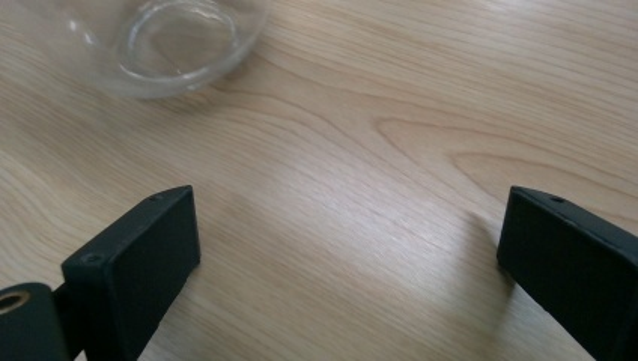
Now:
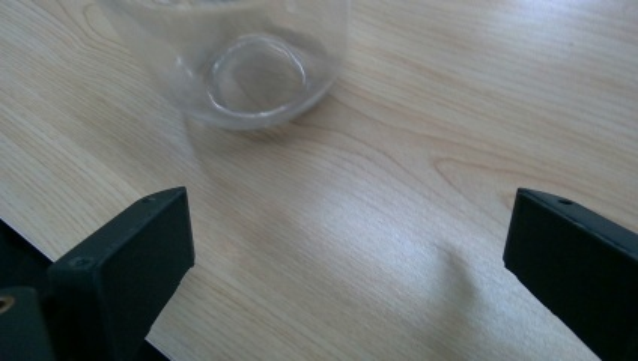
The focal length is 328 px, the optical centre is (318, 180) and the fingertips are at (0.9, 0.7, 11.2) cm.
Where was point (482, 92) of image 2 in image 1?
[429, 45]
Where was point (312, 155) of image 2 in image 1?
[240, 124]
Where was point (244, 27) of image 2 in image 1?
out of view
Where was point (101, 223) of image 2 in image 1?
out of view
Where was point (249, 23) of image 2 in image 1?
out of view
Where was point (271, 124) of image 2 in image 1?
[193, 88]
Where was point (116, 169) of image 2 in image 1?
[14, 153]
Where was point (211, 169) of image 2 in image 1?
[126, 146]
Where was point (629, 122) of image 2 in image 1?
[586, 69]
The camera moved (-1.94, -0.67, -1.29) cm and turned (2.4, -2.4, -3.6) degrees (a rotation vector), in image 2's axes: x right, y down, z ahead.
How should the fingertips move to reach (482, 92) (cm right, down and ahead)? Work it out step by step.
In image 1: (429, 45)
Lens distortion: small
With the camera's turn undone = (429, 45) rotated by (-2.4, 2.4, 3.6) degrees = (451, 66)
Disparity in x = 451 − 482 = -31 px
Pixels from centre = 451 − 318 = 133 px
Depth = (focal length × move right − pixels from centre × move ahead) / disparity = (328 × (-1.94) − 133 × (-1.29)) / (-31) = (-636.32 − (-171.57)) / (-31) = -464.75 / (-31) = 15.0 cm
Right of the camera = (x − centre x) × depth / focal length = (482 − 318) × 15.0 / 328 = 7.5 cm
Down from the camera = (y − centre y) × depth / focal length = (92 − 180) × 15.0 / 328 = -4.0 cm
Offset = (right, down, depth) − fingertips = (7.5, -4.0, 15.0) − (0.9, 0.7, 11.2) = (6.6, -4.7, 3.8) cm
Between the fingers? no
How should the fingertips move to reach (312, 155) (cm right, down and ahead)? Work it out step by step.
In image 1: (240, 124)
Lens distortion: small
With the camera's turn undone = (240, 124) rotated by (-2.4, 2.4, 3.6) degrees = (258, 134)
Disparity in x = 258 − 312 = -54 px
Pixels from centre = 258 − 318 = -60 px
Depth = (focal length × move right − pixels from centre × move ahead) / disparity = (328 × (-1.94) − (-60) × (-1.29)) / (-54) = (-636.32 − 77.4) / (-54) = -713.72 / (-54) = 13.2 cm
Right of the camera = (x − centre x) × depth / focal length = (312 − 318) × 13.2 / 328 = -0.2 cm
Down from the camera = (y − centre y) × depth / focal length = (155 − 180) × 13.2 / 328 = -1.0 cm
Offset = (right, down, depth) − fingertips = (-0.2, -1.0, 13.2) − (0.9, 0.7, 11.2) = (-1.1, -1.7, 2.0) cm
Between the fingers? no
